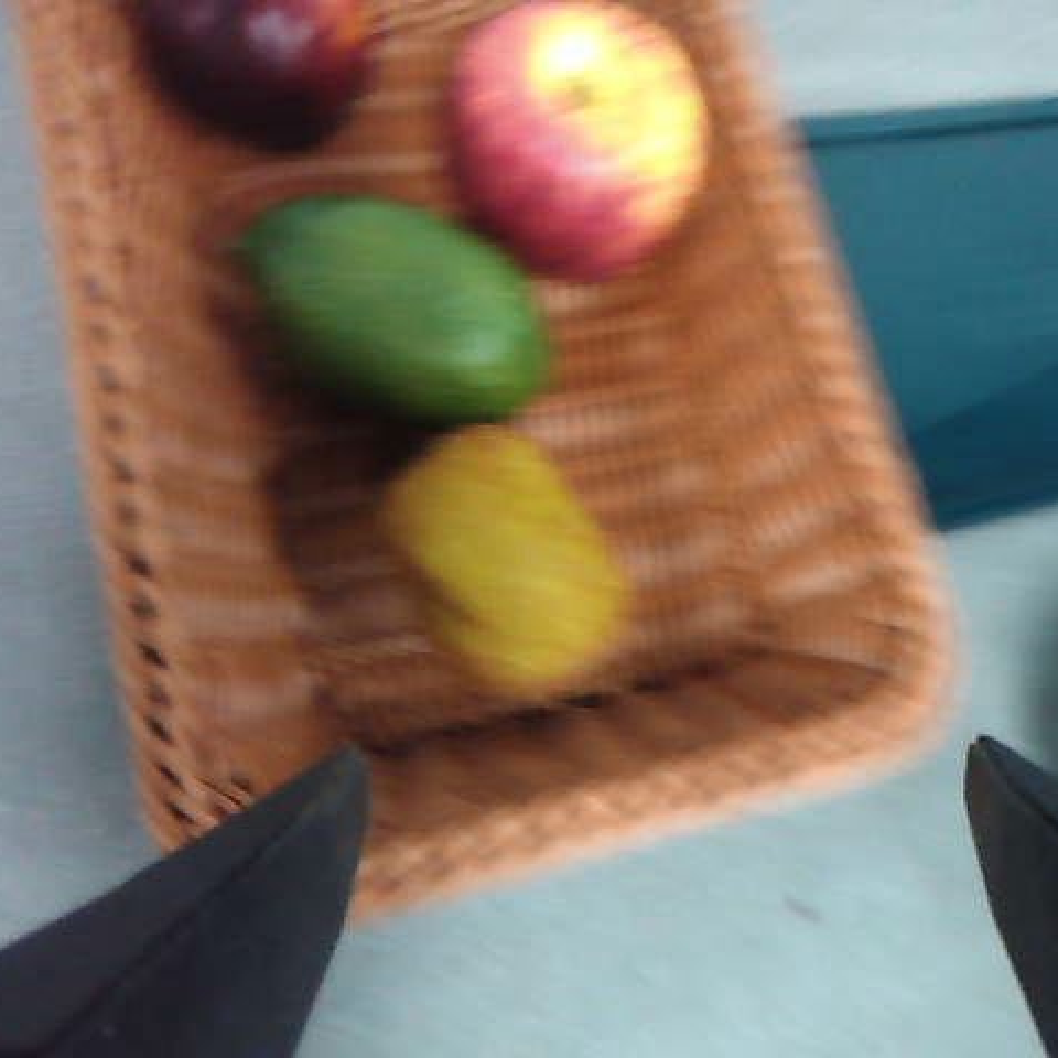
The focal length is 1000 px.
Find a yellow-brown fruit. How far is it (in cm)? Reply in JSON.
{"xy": [505, 558], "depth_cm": 24.6}
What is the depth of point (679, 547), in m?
0.312
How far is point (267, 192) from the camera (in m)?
0.308
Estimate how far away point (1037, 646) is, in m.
0.345
